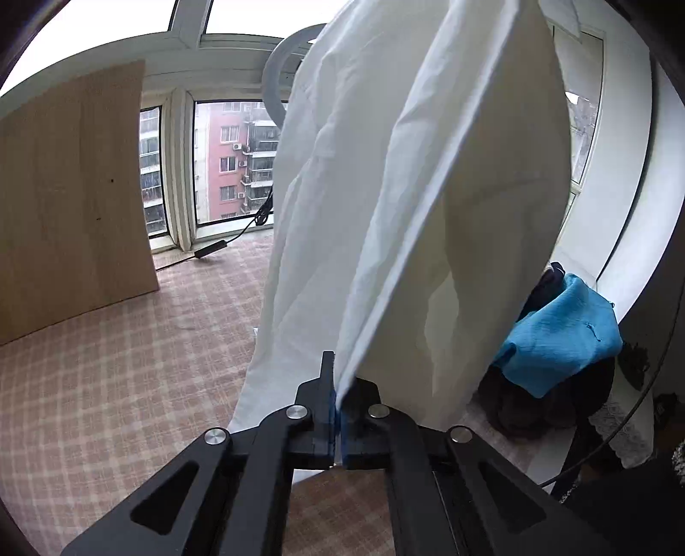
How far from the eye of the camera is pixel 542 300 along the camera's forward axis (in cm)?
32.6

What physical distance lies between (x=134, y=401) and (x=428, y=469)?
1.157 feet

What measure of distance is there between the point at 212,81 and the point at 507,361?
24.18 inches

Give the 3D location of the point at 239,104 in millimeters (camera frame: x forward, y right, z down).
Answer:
(396, -192, -358)

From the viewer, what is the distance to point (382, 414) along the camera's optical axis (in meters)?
0.07

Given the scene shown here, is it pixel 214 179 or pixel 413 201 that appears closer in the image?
pixel 413 201

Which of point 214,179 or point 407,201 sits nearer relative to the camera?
point 407,201

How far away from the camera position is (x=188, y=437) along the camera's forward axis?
22.6 cm

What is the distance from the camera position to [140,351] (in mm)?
299

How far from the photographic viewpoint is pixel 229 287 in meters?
0.44

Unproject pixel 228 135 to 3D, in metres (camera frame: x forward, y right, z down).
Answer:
(0.435, -0.219, -0.308)

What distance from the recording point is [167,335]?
1.095 ft

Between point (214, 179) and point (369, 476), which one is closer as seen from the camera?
point (369, 476)

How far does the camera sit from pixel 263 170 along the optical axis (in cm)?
53.3

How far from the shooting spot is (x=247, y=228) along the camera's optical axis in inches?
23.22

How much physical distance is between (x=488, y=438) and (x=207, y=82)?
68.6 cm

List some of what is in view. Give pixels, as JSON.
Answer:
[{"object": "pink-and-cream checked floor covering", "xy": [107, 364]}, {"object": "pale wooden board", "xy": [73, 205]}, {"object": "black cable", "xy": [214, 250]}]

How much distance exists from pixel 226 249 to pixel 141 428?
40.9 cm
